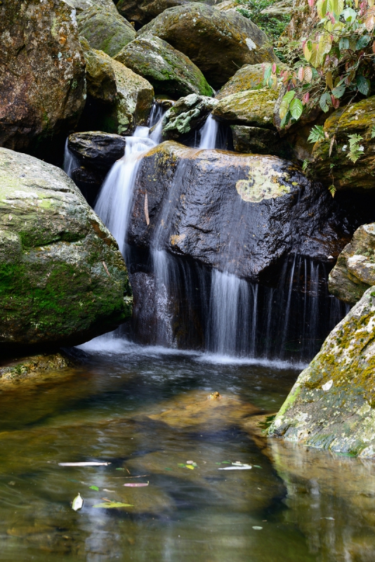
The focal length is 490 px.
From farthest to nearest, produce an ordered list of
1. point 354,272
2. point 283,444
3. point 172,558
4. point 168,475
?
point 354,272
point 283,444
point 168,475
point 172,558

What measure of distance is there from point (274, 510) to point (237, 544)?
0.41 m

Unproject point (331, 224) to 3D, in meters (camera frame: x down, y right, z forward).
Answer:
(-0.80, 2.05, 6.99)

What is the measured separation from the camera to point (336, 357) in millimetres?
3744

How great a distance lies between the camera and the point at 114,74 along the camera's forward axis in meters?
9.64

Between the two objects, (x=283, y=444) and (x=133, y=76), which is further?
(x=133, y=76)

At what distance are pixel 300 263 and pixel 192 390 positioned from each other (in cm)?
263

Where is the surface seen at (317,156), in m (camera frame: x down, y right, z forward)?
(-1.62, 1.70, 6.41)

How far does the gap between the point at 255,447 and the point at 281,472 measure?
49 cm

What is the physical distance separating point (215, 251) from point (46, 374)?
2.91 metres

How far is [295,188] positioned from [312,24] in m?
2.93

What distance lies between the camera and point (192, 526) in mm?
2260

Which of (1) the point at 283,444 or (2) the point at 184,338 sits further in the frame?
(2) the point at 184,338

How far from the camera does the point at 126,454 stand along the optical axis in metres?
3.22

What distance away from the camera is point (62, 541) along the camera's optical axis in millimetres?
2061

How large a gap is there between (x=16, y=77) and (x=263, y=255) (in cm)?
473

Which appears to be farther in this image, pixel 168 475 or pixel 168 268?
pixel 168 268

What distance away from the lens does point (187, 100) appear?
369 inches

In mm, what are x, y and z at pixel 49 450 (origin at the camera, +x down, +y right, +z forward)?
(1112, -905, 3227)

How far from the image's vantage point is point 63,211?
573 centimetres

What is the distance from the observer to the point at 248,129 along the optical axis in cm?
801

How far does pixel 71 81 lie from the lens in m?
8.09

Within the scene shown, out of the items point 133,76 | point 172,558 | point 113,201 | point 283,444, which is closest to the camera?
point 172,558
